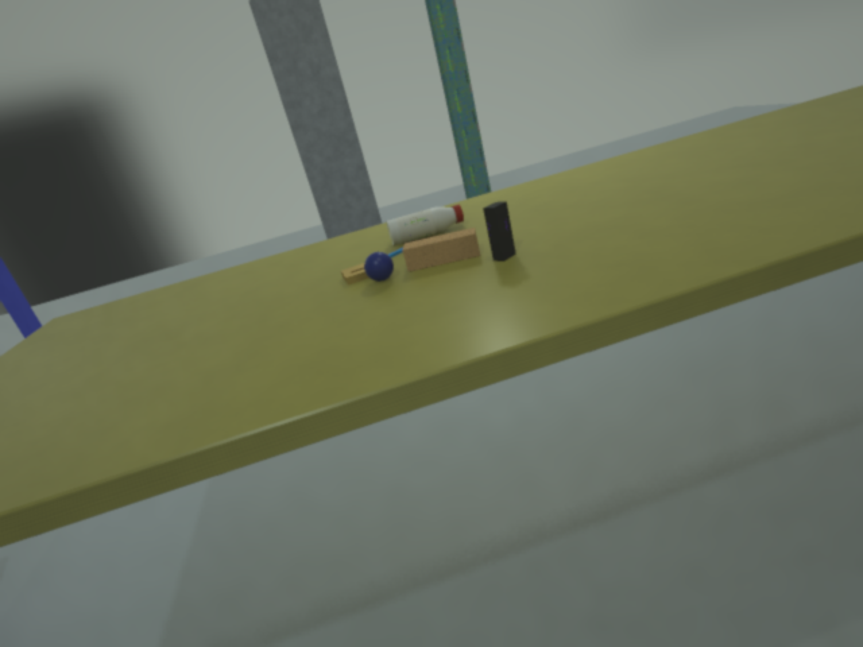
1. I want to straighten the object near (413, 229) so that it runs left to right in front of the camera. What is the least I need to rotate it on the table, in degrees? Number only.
13
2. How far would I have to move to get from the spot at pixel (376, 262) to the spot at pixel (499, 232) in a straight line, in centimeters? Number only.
16.3
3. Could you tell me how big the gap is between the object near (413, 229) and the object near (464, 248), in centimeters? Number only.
11.7
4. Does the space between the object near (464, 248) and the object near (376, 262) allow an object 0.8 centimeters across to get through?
Yes
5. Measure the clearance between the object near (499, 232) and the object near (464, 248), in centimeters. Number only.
3.3
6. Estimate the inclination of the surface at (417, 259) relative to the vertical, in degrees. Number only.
0
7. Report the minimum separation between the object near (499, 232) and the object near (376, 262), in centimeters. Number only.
13.2
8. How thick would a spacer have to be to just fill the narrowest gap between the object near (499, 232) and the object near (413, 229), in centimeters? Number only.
19.9
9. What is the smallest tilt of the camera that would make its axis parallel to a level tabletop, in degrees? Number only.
23
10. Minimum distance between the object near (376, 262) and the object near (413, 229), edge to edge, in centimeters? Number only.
13.7
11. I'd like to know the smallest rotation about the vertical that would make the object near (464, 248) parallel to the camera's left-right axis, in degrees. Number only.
2
